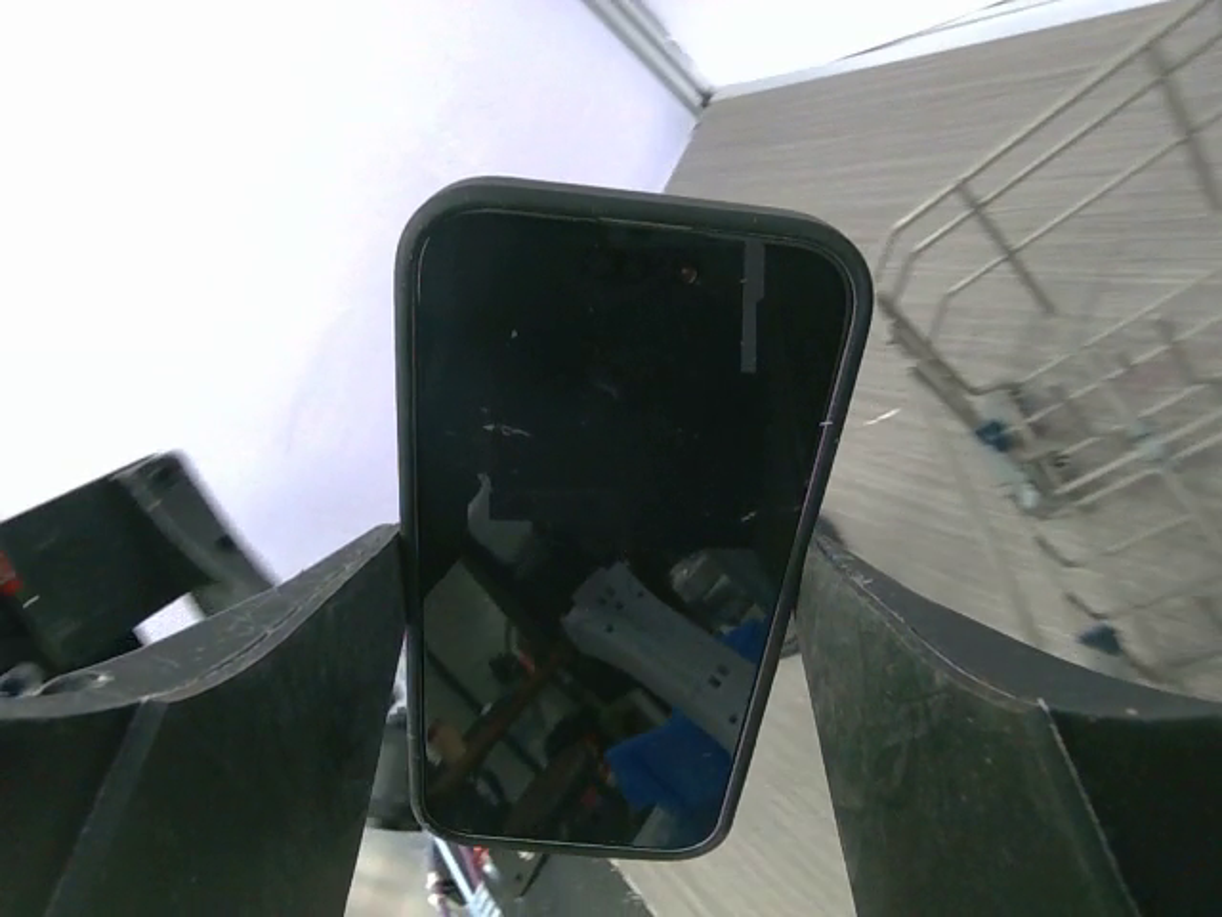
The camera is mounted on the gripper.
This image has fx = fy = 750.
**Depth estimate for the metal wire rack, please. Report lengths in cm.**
46.4 cm

